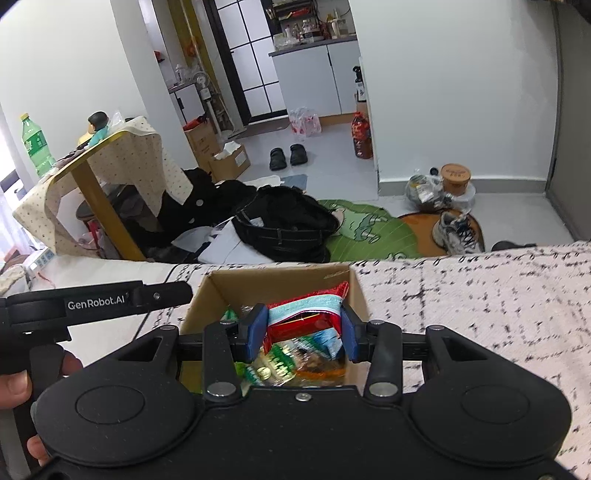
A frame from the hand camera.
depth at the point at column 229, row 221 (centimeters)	111.7
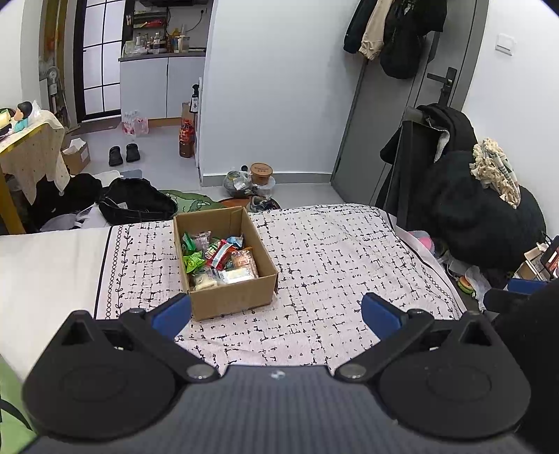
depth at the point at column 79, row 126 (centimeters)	214.9
